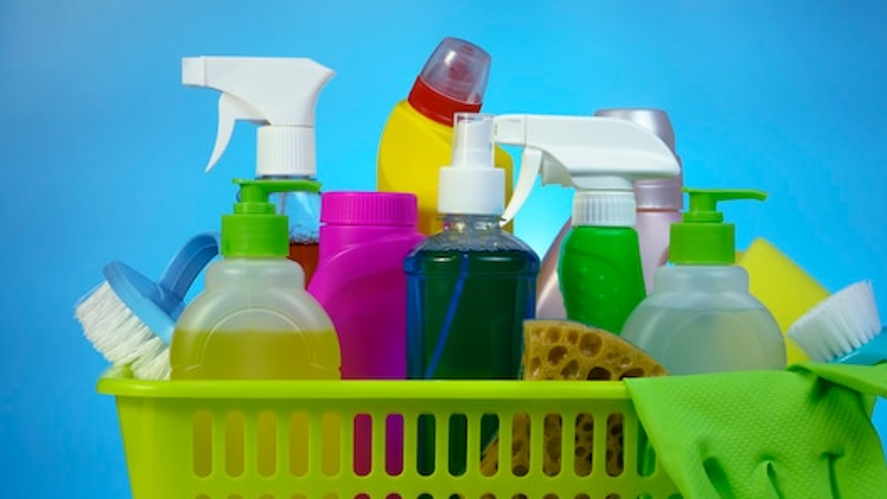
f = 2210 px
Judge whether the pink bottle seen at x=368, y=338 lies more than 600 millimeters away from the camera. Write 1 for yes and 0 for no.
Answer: 1
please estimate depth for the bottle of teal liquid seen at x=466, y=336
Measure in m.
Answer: around 1.045 meters
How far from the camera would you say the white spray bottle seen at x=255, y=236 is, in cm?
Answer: around 103.3 centimeters
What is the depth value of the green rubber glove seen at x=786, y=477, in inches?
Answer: around 39.6 inches
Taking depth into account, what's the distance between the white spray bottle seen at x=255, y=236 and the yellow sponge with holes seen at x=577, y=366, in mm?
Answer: around 162 millimeters
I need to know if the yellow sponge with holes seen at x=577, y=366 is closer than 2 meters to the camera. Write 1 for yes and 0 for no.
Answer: 1
